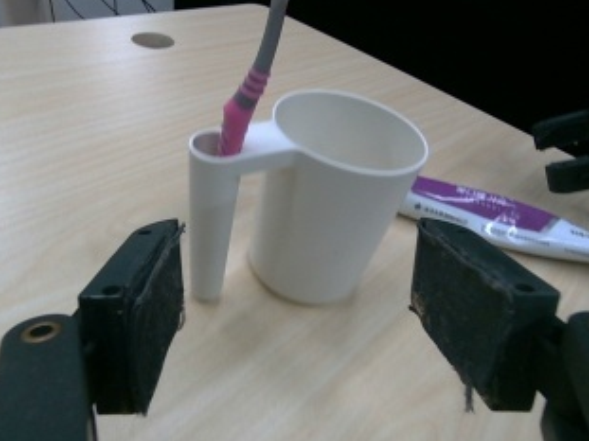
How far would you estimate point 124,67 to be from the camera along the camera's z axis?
1.340 ft

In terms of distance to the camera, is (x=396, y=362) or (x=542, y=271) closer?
(x=396, y=362)

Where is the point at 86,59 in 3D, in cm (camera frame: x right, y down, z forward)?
(-21.3, -16.5, 40.3)

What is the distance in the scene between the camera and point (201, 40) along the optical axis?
0.50m

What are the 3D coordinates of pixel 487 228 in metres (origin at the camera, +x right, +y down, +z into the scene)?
(0.139, 0.005, 0.306)

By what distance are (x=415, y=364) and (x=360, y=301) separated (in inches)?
1.78

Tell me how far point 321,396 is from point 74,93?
0.33 meters

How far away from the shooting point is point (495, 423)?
0.21 metres

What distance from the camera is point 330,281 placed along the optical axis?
22.5 cm

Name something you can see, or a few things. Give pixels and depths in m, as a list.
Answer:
- cup [334,197]: 0.182 m

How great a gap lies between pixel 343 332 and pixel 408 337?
38 mm

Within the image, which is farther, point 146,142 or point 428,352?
point 146,142

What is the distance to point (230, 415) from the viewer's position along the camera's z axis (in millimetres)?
184

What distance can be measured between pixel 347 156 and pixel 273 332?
10.8 centimetres

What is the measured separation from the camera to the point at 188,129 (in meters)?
0.35

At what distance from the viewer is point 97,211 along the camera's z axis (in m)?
0.26

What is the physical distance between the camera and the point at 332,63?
1.735ft

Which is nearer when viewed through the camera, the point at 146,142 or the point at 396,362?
the point at 396,362
